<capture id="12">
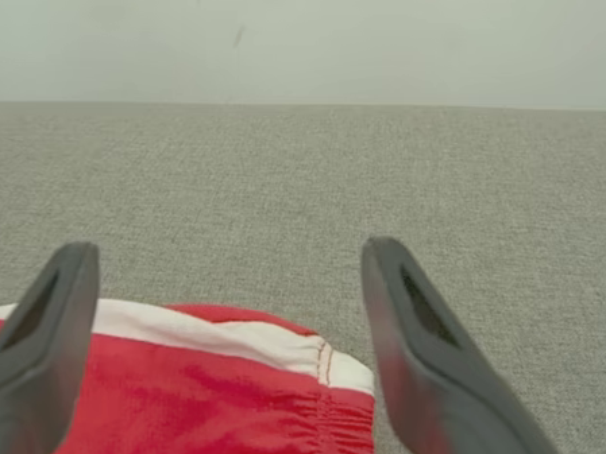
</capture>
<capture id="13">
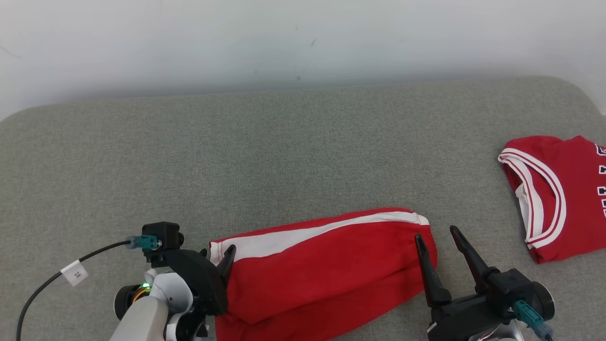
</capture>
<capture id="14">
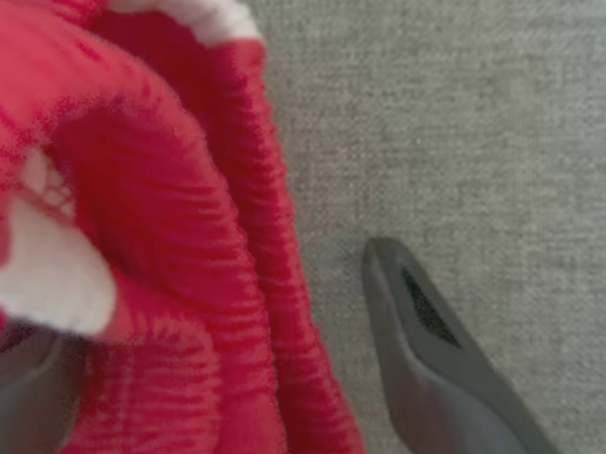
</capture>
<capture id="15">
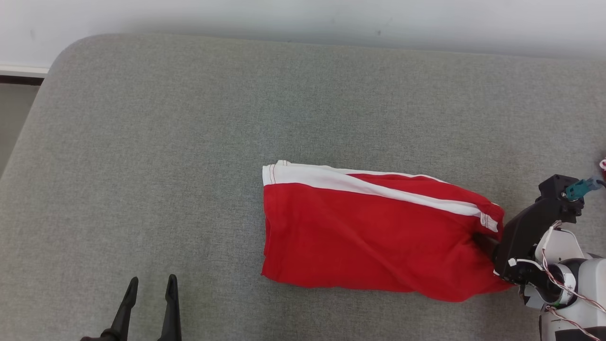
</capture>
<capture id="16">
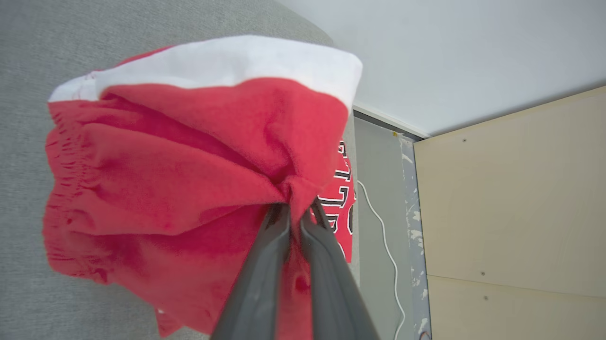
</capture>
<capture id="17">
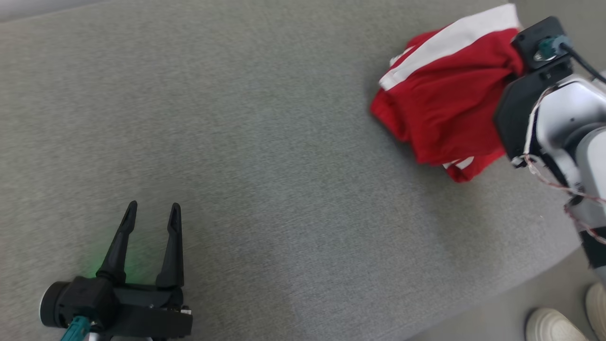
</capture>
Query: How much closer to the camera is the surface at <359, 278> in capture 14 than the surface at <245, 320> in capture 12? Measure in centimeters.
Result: 9.9
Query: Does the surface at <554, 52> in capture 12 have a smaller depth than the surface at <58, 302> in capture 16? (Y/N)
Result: N.
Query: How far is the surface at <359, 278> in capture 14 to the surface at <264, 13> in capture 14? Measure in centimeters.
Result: 4.3
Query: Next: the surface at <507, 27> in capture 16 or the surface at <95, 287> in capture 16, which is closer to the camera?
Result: surface at <95, 287> in capture 16
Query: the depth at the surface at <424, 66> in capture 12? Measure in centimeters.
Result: 58.3
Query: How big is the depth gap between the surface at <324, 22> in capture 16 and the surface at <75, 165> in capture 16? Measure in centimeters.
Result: 34.8
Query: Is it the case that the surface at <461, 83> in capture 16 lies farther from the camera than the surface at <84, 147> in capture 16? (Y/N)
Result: Y.
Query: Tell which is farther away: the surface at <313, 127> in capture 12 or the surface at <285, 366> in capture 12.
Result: surface at <313, 127> in capture 12
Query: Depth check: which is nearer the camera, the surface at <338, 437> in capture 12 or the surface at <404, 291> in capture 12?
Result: surface at <404, 291> in capture 12
